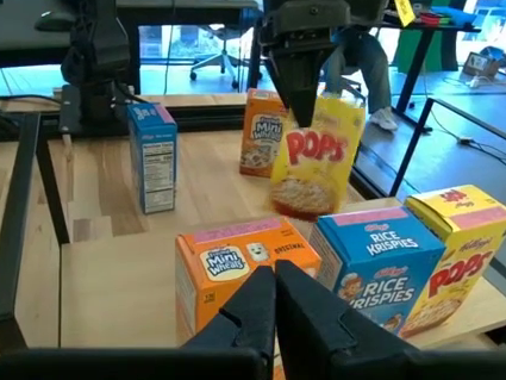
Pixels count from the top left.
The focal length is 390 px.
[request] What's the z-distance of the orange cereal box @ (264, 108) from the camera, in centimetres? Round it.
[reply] About 54 centimetres.
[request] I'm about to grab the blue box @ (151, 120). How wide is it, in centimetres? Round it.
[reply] About 5 centimetres.
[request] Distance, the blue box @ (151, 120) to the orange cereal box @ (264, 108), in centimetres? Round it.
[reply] About 17 centimetres.
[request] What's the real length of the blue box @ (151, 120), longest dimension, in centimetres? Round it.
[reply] About 13 centimetres.
